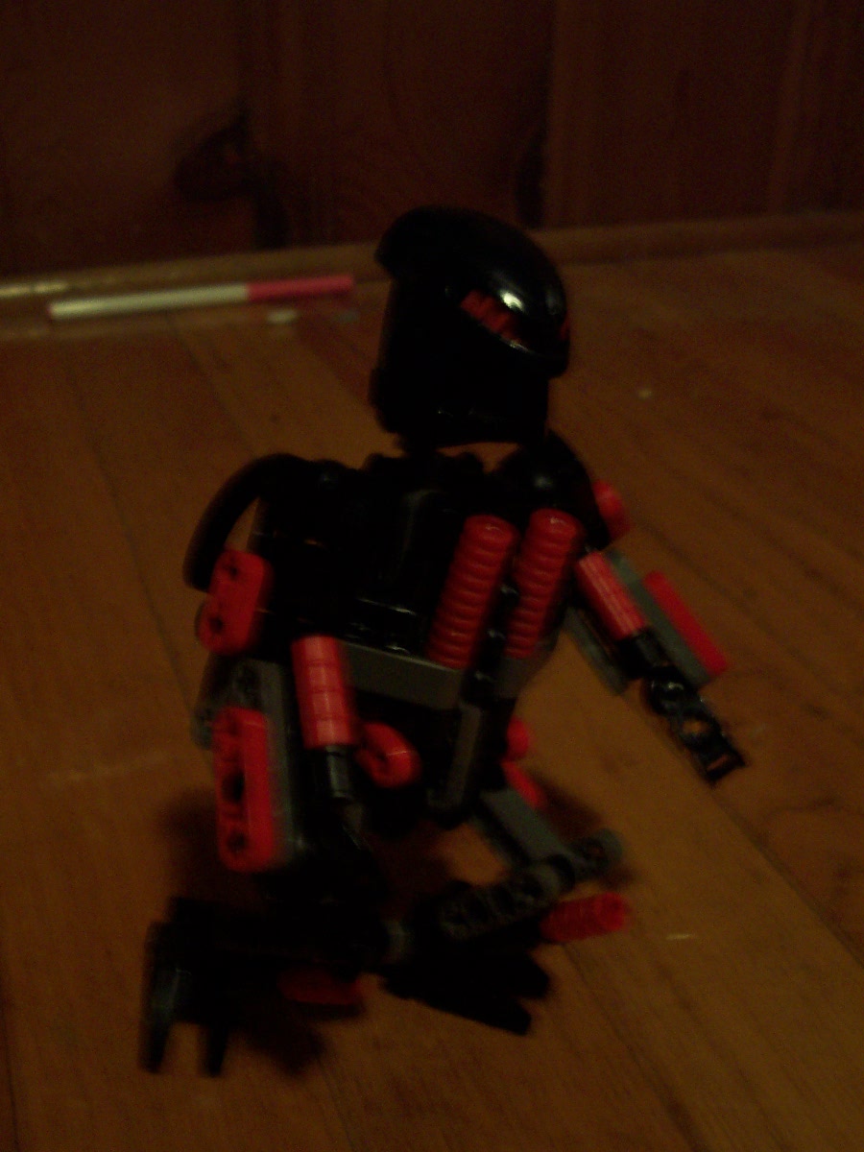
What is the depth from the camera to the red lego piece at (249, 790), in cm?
17.8
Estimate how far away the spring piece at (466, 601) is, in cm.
18.3
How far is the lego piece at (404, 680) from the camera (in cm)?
18.1
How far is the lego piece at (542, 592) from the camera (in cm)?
19.7
